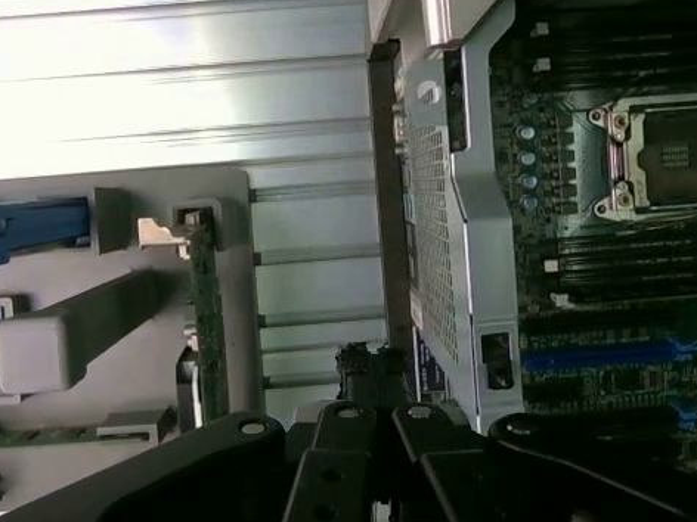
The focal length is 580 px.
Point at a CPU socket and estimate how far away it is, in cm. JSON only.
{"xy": [677, 164], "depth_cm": 34.6}
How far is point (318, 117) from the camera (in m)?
0.361
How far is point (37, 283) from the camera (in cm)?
35.9
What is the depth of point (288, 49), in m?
0.360
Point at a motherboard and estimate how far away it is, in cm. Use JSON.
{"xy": [654, 124], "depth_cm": 34.6}
